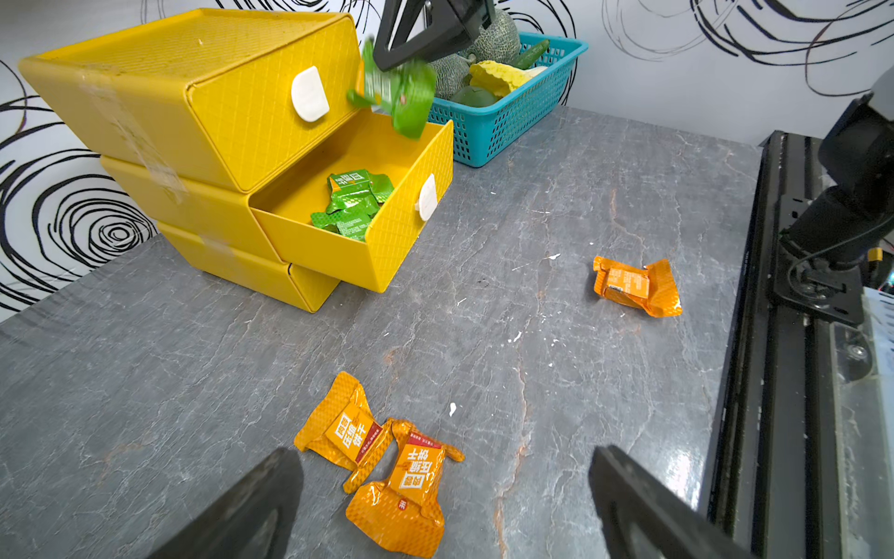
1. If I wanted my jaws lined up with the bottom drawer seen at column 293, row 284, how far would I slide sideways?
left: 15.3 centimeters
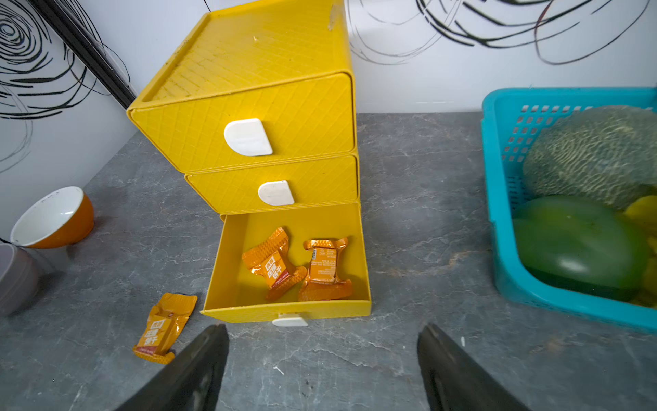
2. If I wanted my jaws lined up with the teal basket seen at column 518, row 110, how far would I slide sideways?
right: 25.8 centimeters
